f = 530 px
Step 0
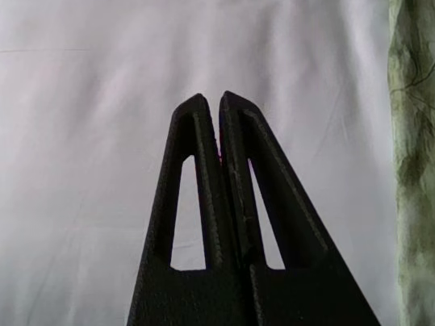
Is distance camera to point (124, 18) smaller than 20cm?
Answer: no
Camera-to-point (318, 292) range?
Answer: 8.2cm
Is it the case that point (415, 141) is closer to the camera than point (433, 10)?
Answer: yes
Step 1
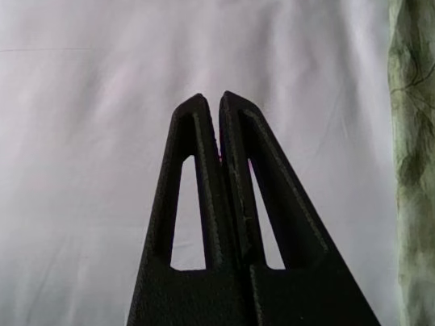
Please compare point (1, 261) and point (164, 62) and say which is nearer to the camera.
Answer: point (1, 261)
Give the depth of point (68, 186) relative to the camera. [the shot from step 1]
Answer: 32.9cm
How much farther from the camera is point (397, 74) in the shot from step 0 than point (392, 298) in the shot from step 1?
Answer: 6.5cm
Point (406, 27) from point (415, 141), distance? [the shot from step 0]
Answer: 10.4cm
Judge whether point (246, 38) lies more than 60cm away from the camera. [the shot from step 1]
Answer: no
